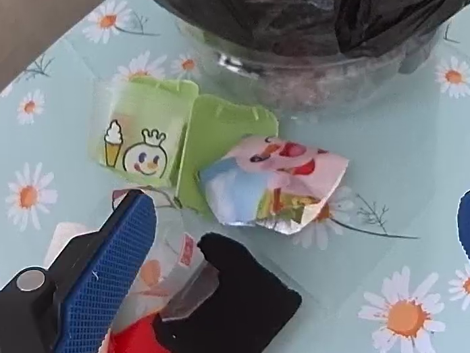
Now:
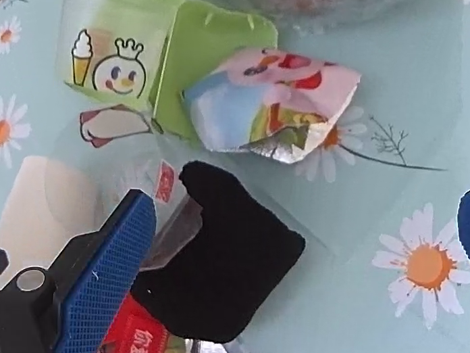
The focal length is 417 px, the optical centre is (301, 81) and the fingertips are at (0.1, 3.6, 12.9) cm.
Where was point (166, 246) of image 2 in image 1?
[188, 301]
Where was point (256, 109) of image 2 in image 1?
[261, 193]
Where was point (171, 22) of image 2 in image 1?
[187, 114]
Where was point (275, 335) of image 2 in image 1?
out of view
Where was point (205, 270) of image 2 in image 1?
[220, 320]
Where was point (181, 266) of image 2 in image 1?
[199, 317]
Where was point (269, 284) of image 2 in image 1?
[272, 331]
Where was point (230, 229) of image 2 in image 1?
[240, 287]
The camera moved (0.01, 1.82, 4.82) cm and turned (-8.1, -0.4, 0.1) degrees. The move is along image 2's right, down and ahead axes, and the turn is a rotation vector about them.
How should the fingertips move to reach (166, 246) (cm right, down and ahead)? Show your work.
Match in image 1: (188, 301)
Lens distortion: too large to triangulate
Depth ≈ 17.6 cm
Right of the camera ≈ -6.3 cm
Down from the camera ≈ 7.7 cm
Offset = (right, down, depth) - fingertips = (-6.3, 7.7, 17.6) - (0.1, 3.6, 12.9) = (-6.4, 4.1, 4.7) cm
Is that point where the fingertips would close? no
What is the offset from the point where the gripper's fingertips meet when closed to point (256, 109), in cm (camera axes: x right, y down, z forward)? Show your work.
Match in image 1: (261, 193)
Lens distortion: too large to triangulate
Depth ≈ 20.5 cm
Right of the camera = (x - centre x) × depth / focal length = (256 - 301) × 20.5 / 417 = -2.2 cm
Down from the camera = (y - centre y) × depth / focal length = (109 - 81) × 20.5 / 417 = 1.4 cm
Offset = (right, down, depth) - fingertips = (-2.2, 1.4, 20.5) - (0.1, 3.6, 12.9) = (-2.3, -2.2, 7.6) cm
Is that point where the fingertips would close? no
